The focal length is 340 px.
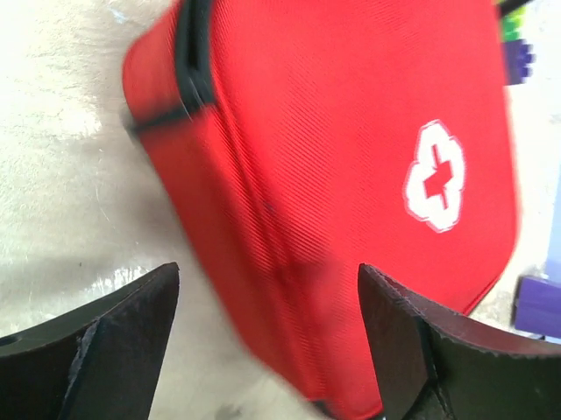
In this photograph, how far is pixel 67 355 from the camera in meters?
0.07

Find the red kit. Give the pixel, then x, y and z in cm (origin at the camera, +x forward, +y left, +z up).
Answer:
(351,149), at (16.2, -3.1, 3.0)

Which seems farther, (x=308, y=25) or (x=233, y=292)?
(x=233, y=292)

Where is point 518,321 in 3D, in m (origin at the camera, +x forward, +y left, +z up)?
(0.584, -0.402, -0.188)

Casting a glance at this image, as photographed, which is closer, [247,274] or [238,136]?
[238,136]

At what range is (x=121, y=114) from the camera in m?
0.19

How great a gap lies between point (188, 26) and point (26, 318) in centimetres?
16.3

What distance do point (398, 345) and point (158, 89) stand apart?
0.441 ft

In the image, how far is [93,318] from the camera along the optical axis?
0.09 meters

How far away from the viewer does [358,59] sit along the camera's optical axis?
16.0cm

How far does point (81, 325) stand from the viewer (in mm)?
81

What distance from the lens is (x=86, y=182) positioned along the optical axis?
0.18m

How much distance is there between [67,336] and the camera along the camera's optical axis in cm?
7.3

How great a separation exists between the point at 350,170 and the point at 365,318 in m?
0.07

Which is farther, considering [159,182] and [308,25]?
[159,182]

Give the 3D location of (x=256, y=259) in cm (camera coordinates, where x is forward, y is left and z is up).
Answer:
(15.4, 1.3, -2.1)

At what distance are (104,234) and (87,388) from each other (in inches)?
5.08

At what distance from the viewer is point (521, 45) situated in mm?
337
